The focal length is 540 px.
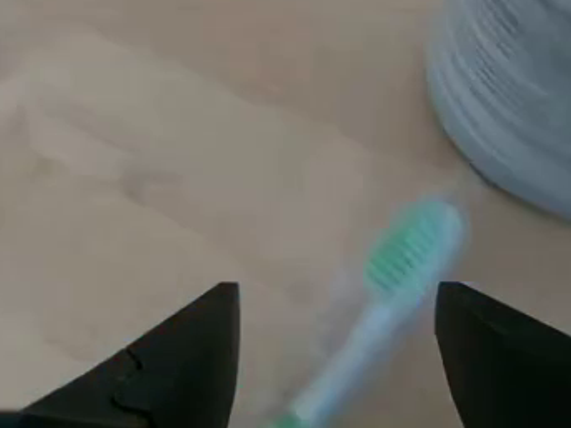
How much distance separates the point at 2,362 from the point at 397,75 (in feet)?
0.486

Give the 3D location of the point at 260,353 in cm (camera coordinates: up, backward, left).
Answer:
(-3.8, -14.7, 0.7)

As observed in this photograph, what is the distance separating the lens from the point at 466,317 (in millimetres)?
90

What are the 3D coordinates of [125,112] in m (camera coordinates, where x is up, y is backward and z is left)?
(0.034, -0.182, 0.054)

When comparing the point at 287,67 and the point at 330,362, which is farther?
the point at 287,67

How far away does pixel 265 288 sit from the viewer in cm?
15.3

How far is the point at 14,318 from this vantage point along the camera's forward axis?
0.160m

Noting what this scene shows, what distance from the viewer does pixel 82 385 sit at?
6.4 centimetres

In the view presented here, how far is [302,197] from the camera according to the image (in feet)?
0.531

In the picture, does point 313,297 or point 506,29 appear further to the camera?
point 313,297

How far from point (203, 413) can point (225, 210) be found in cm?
9.1

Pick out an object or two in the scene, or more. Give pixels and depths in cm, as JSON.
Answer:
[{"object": "green toothbrush", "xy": [392, 283], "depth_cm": 14.9}]

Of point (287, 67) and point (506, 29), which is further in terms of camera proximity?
point (287, 67)

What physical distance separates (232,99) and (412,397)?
0.107m

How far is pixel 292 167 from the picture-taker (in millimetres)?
166

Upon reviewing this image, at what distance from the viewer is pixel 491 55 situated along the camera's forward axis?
0.359 feet

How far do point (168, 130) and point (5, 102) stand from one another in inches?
2.51

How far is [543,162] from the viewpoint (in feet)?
0.388
